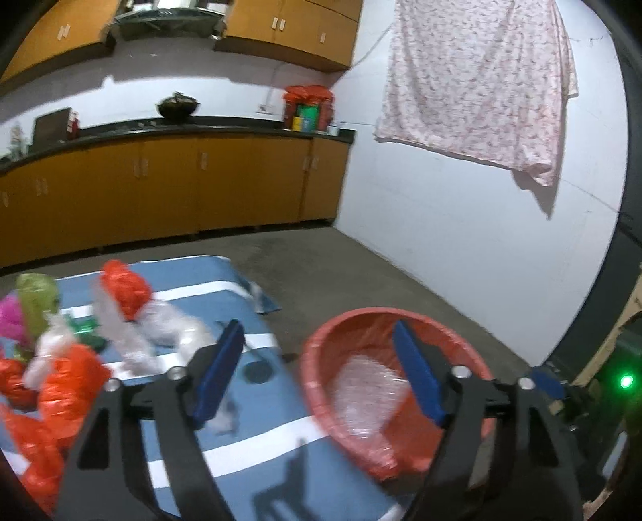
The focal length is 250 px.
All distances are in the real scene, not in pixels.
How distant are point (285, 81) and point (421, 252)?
183.6cm

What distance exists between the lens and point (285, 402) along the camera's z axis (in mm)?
219

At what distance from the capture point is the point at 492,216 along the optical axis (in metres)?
1.051

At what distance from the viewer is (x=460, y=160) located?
3.726 ft

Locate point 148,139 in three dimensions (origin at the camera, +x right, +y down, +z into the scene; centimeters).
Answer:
(-98.3, -70.2, 103.4)

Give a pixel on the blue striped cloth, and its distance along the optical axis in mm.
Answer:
(257, 437), 179 mm

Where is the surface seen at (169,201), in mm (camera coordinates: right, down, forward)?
(-931, -372, 1293)

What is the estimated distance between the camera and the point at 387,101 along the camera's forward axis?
1.426m

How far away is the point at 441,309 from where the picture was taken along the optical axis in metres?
1.304

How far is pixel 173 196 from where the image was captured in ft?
4.250

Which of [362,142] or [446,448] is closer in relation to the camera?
[446,448]

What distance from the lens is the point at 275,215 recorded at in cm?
178.9

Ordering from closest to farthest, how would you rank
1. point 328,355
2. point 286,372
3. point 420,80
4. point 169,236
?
point 286,372 → point 328,355 → point 420,80 → point 169,236

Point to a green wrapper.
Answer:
(36, 301)

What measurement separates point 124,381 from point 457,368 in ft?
0.998

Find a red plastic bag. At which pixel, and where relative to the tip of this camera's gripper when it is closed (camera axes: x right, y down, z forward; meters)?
[126, 289], offset (-0.240, -0.001, 0.107)

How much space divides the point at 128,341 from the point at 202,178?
1.406 m

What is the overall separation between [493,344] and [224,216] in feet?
6.021

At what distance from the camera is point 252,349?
0.273m

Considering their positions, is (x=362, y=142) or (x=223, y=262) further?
(x=362, y=142)
